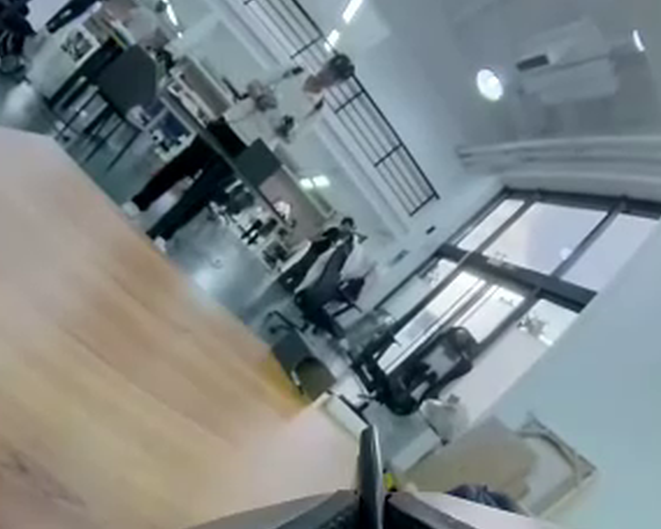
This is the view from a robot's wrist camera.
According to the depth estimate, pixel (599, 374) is 7.5 feet from the camera.
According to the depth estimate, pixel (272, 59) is 18.0 feet from the camera.
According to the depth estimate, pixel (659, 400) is 5.8 feet from the camera.
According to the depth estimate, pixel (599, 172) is 13.2 feet from the camera.
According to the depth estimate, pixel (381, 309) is 19.0 feet from the camera.
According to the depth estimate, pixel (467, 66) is 19.1 feet from the camera.
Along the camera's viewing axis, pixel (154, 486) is 0.8 feet out.
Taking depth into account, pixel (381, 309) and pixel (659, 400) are 14.1 feet apart.
